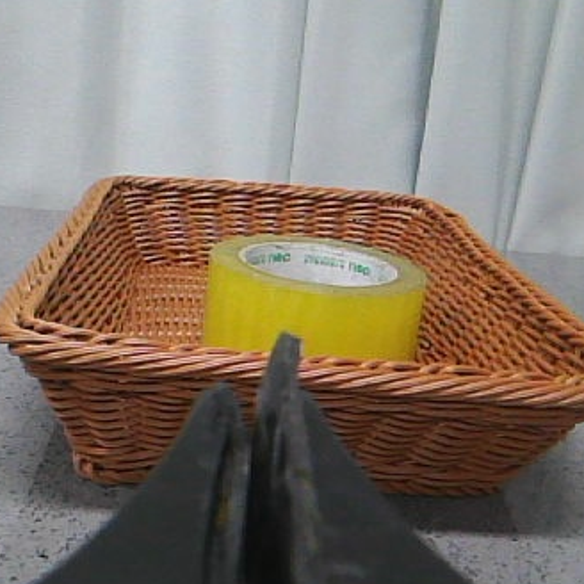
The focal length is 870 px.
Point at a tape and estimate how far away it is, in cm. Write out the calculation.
Pixel: (351, 298)
Opposite edges: (206, 287), (421, 305)
Apparent span = sqrt((421 - 206)**2 + (305 - 287)**2) = 216 px
Actual span ~ 10.4 cm
Distance = focal length * actual span / apparent span = 870 * 10.4 / 216 = 41.9 cm
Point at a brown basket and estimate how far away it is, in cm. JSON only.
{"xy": [494, 419], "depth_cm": 31.6}
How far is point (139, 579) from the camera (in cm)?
7.1
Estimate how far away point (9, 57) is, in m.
0.757
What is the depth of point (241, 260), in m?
0.429
